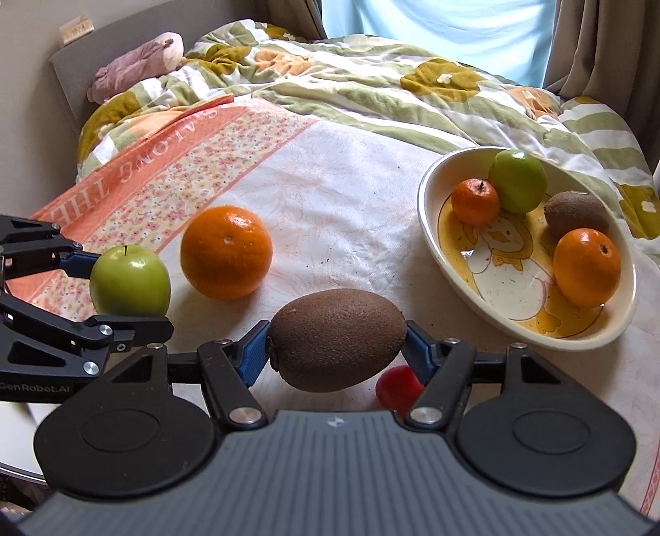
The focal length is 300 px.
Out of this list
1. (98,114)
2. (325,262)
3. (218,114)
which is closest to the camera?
(325,262)

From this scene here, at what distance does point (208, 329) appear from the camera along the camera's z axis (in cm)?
19.0

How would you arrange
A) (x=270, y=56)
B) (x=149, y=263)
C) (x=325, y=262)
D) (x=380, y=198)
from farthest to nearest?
1. (x=270, y=56)
2. (x=380, y=198)
3. (x=325, y=262)
4. (x=149, y=263)

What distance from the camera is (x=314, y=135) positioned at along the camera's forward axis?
333 millimetres

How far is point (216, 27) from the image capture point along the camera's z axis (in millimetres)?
1113

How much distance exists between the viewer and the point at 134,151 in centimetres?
30.4

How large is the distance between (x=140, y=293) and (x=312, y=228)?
0.140 metres

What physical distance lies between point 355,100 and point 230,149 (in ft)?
1.808

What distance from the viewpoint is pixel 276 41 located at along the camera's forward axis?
1.118 m

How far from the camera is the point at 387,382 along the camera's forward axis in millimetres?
150

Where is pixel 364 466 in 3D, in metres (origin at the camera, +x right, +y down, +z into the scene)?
(0.005, 0.036, 0.043)

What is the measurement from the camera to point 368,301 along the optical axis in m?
0.127

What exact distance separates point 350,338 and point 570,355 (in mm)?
169

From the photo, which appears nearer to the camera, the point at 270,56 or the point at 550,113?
the point at 550,113

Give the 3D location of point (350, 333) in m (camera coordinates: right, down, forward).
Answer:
(0.006, 0.031, 0.115)

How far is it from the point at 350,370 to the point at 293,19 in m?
1.713

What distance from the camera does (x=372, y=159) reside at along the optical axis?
298mm

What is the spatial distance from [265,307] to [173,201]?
0.164 metres

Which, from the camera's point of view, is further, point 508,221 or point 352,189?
point 352,189

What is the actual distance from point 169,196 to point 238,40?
3.941 ft

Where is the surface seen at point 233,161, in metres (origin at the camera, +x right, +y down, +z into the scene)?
(-0.108, -0.100, 0.311)

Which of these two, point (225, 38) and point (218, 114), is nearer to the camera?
point (218, 114)

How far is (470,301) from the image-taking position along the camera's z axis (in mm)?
164
